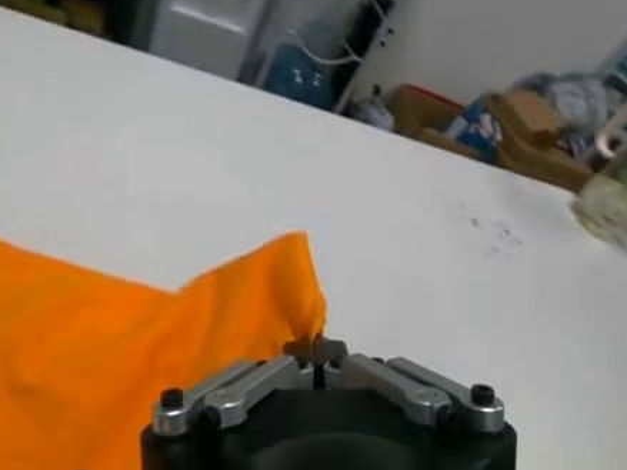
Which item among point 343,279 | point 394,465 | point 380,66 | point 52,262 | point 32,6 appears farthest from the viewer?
point 380,66

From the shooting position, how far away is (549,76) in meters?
2.309

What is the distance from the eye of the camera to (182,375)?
0.272 metres

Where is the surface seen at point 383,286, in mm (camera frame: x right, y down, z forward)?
(63, 47, 432)

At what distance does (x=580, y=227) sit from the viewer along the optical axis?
2.447 ft

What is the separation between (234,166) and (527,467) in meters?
0.353

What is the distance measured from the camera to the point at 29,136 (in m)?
0.355

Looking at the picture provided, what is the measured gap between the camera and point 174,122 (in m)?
0.452

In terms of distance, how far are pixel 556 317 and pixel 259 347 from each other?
0.399 m

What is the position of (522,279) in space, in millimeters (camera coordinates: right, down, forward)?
(241, 51, 555)

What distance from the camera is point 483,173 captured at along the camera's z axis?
0.710 meters

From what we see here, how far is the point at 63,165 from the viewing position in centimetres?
35.2

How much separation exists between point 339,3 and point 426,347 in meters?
1.786

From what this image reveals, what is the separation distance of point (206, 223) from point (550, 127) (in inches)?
84.34

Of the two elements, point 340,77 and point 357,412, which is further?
point 340,77

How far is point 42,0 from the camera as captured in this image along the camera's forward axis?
1522 millimetres

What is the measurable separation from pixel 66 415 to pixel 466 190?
0.548 meters

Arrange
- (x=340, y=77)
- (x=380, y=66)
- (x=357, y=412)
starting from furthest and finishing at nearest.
(x=380, y=66)
(x=340, y=77)
(x=357, y=412)

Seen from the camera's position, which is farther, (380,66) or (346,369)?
(380,66)

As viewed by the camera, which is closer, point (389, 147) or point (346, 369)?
point (346, 369)

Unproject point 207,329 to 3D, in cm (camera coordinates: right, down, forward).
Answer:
(-6.6, 5.9, 29.0)

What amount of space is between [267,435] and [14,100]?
1.195ft

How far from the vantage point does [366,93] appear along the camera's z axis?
2145mm
